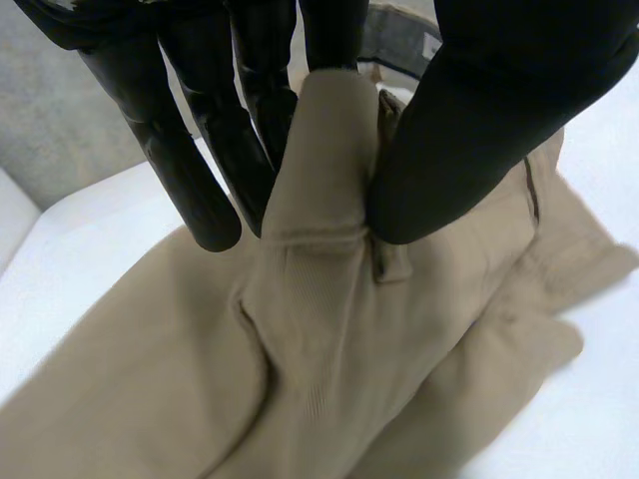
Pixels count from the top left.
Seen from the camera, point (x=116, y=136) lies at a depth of 59.4 cm.
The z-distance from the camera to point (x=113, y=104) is 57.1 cm.
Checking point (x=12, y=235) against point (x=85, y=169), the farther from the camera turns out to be point (x=85, y=169).
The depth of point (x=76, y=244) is 45.0 cm.
